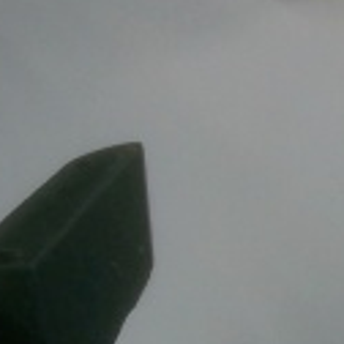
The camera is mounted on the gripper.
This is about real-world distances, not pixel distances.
**Question:** Please determine how far apart the spot at pixel x=230, y=140 and the spot at pixel x=301, y=309 are.
**Answer:** roughly 8.4 cm

**Question:** please estimate depth for the spot at pixel x=230, y=140
**Answer:** roughly 25.2 cm

**Question:** Need depth of the spot at pixel x=211, y=134 from the camera.
**Answer:** roughly 25.6 cm

